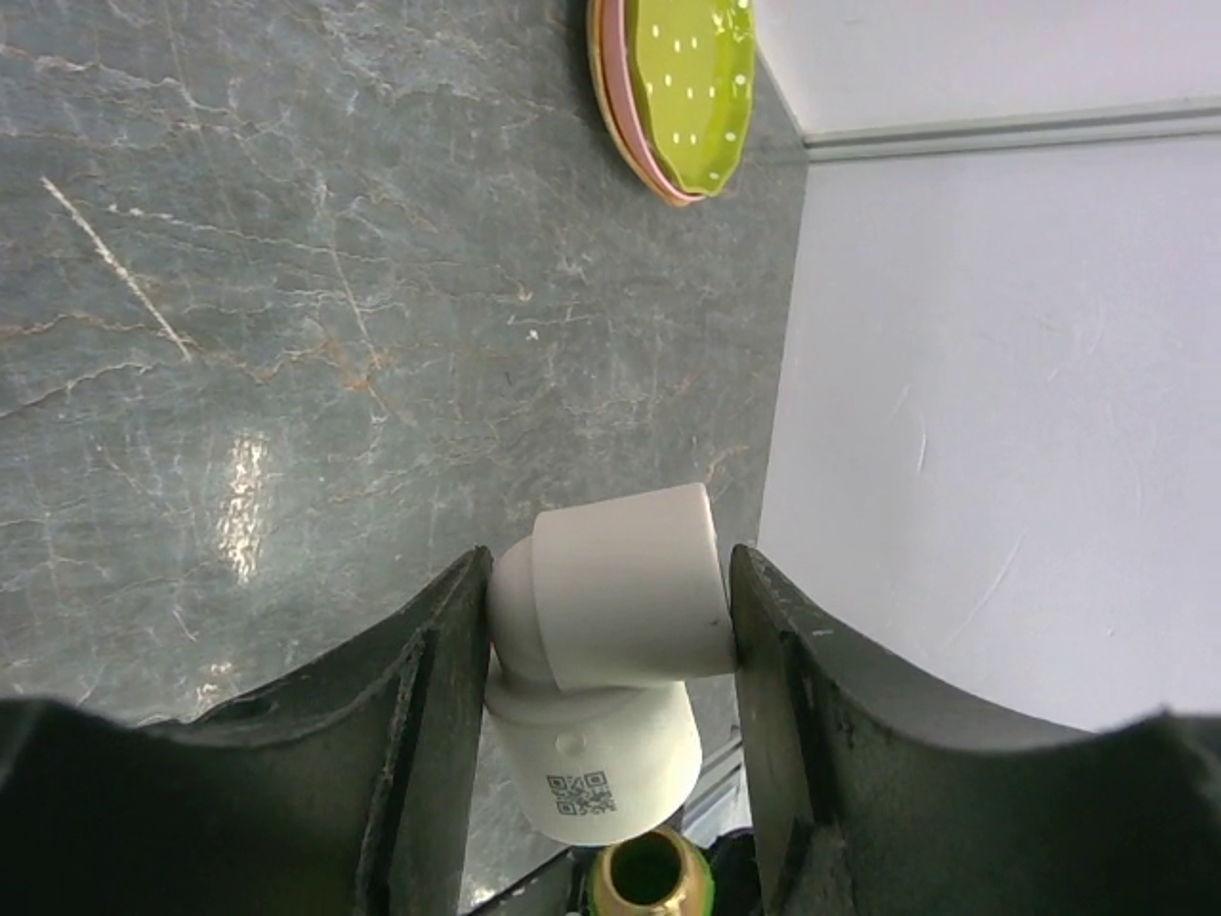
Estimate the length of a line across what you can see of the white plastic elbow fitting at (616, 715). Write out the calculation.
Real span ≈ 5.9 cm
Opposite edges: (581, 507), (637, 833)
Apparent span = sqrt((637 - 581)^2 + (833 - 507)^2) = 331 px
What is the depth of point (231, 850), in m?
0.05
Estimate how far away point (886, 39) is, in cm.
71.6
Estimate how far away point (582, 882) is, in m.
0.57
